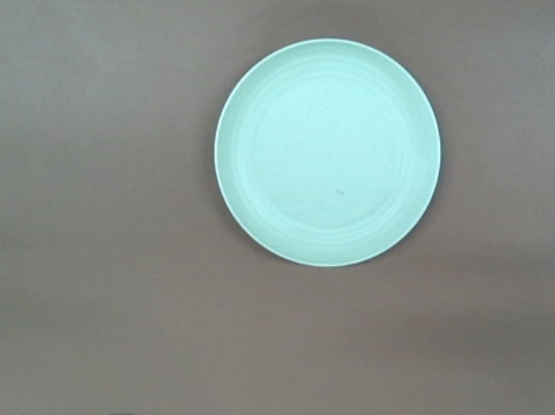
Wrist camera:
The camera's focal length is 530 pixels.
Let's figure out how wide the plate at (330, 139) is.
22.6 centimetres
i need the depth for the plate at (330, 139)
54.4 centimetres
